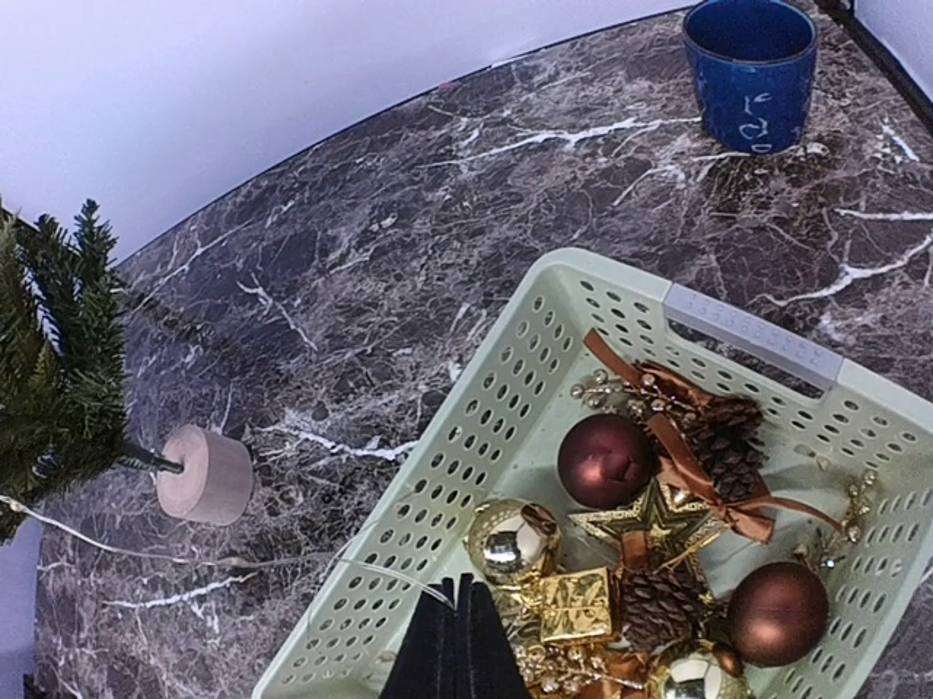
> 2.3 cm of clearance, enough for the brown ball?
No.
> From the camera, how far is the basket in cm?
Approximately 17.0 cm.
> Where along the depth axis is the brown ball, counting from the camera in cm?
Approximately 21.8 cm.
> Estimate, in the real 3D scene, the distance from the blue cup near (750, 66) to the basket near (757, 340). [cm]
Approximately 17.3 cm.
